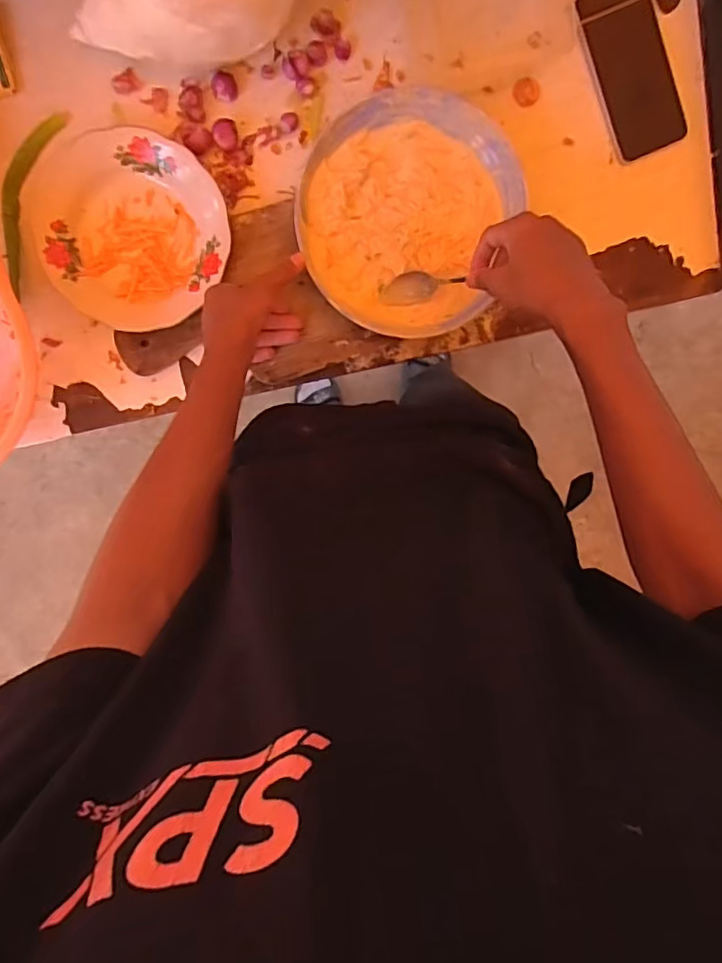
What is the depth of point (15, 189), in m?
0.56
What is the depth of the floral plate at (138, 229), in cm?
57.4
